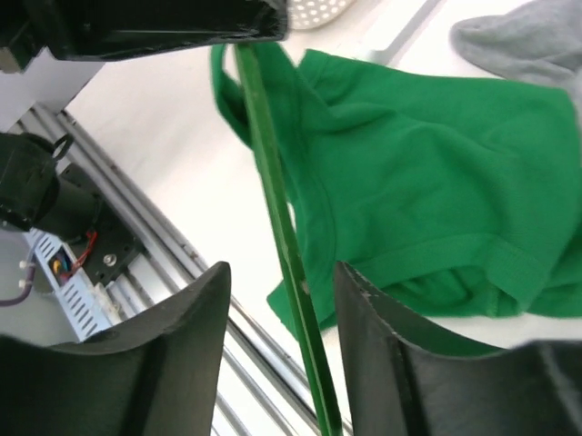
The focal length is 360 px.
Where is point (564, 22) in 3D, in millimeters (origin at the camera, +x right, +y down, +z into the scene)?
(214, -156, 277)

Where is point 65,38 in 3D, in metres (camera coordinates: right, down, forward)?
(-0.078, -0.063, 0.122)

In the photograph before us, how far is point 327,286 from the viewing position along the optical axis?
26.8 centimetres

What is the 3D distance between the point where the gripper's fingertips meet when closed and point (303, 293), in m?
0.020

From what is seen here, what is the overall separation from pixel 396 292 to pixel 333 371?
80 millimetres

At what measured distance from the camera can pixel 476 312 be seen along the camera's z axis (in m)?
0.229

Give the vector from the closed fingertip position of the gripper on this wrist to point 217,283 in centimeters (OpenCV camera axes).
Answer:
(-2.1, 0.1, -3.1)

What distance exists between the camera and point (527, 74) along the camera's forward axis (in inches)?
11.71

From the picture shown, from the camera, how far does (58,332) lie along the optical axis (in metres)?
0.394

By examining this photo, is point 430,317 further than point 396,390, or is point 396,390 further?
point 430,317

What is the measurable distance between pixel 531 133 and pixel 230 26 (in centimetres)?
20.8

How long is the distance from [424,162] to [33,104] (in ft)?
2.132

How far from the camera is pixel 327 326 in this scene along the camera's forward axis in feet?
0.946

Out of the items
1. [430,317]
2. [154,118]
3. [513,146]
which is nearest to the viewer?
[513,146]

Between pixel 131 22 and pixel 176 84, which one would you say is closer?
pixel 131 22

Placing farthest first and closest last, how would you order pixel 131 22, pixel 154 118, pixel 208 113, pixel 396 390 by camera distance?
pixel 154 118 → pixel 208 113 → pixel 131 22 → pixel 396 390

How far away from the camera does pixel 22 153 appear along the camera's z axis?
1.072ft

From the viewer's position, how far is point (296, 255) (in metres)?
0.137

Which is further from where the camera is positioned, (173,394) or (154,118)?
(154,118)

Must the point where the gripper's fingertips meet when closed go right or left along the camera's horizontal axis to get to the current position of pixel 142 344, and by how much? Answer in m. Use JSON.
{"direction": "left", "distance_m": 0.024}

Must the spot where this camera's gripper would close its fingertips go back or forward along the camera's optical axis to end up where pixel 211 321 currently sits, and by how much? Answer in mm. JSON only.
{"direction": "back", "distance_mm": 42}

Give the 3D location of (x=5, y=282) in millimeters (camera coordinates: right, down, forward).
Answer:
(-371, 80, 457)

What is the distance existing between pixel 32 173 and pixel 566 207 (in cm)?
42.5

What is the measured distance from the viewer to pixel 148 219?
16.12 inches

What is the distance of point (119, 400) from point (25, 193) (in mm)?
355

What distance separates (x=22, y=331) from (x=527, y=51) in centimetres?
59.6

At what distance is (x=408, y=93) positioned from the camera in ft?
1.042
